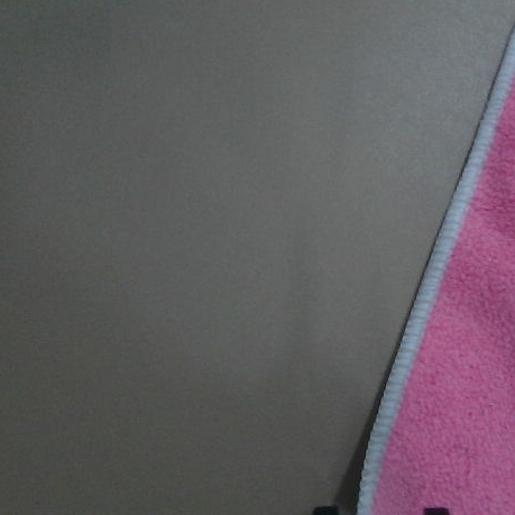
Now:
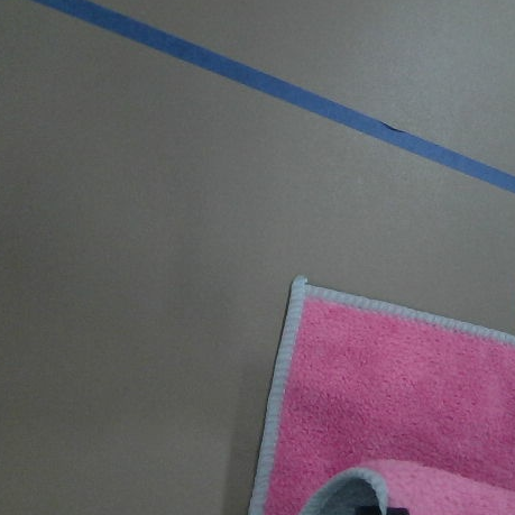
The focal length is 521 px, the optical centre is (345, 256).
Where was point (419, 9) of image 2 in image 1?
out of view
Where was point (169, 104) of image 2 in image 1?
out of view
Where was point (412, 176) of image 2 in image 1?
out of view
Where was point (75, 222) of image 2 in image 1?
out of view
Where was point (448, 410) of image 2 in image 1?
out of view
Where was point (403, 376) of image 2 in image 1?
out of view
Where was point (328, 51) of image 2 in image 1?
out of view
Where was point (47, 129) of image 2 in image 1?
out of view
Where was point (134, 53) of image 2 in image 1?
out of view
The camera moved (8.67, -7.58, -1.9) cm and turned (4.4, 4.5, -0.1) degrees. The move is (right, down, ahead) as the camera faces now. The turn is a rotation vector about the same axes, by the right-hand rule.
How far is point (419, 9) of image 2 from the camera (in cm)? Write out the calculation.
In image 1: out of view, so can't triangulate
Depth by eye ≈ 29.8 cm
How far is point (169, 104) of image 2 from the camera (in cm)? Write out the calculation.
In image 1: out of view, so can't triangulate
Depth by eye ≈ 23.4 cm
